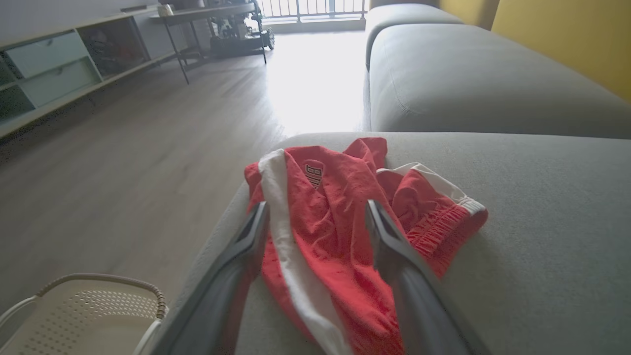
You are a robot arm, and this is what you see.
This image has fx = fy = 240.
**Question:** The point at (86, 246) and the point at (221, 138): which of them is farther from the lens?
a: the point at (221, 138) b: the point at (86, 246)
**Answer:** a

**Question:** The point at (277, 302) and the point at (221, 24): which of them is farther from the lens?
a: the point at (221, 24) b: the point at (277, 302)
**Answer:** a

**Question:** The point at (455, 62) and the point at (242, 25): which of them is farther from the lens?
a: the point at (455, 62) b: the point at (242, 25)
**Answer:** b

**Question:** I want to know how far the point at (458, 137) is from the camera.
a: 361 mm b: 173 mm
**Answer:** a

